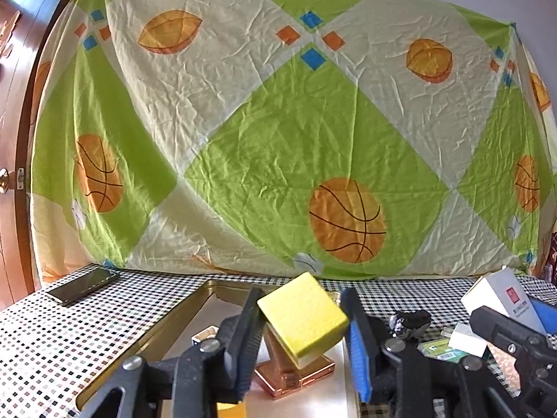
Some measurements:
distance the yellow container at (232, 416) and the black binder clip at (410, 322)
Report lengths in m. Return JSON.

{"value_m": 0.23}

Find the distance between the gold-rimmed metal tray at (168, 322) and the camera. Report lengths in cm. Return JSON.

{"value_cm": 25}

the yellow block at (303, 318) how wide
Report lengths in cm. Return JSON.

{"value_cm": 3}

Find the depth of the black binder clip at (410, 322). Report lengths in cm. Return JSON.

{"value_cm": 29}

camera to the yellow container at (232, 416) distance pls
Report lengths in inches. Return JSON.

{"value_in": 6}

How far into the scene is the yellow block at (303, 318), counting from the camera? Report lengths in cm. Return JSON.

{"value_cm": 9}

